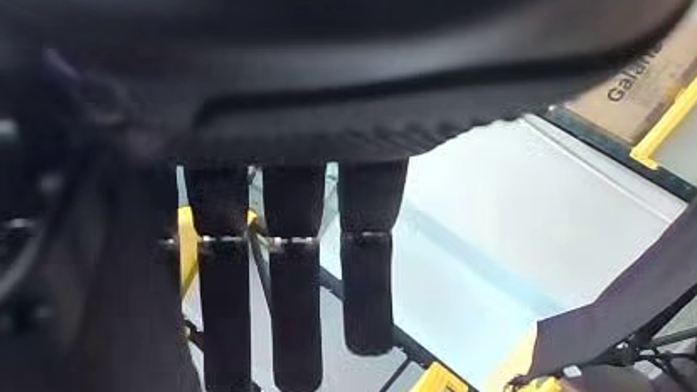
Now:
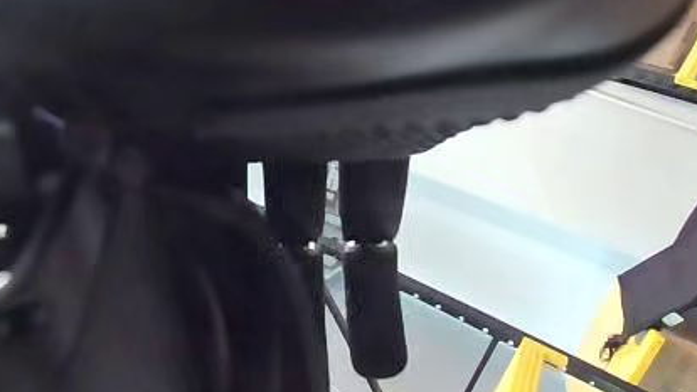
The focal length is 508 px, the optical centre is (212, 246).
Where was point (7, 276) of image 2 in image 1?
moved
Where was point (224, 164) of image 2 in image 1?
on the gripper
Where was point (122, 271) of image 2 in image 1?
on the gripper
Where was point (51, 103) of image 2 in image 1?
on the gripper
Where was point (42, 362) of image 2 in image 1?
on the gripper
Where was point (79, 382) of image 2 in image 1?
on the gripper
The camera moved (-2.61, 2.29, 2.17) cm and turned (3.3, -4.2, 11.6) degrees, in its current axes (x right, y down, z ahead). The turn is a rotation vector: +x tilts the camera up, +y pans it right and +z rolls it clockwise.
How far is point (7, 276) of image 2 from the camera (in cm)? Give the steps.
Match in image 1: it moved, so can't triangulate
Depth by eye ≈ 5.5 cm
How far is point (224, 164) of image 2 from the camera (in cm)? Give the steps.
Match in image 1: it moves with the camera, so can't triangulate
Depth by eye ≈ 7.0 cm
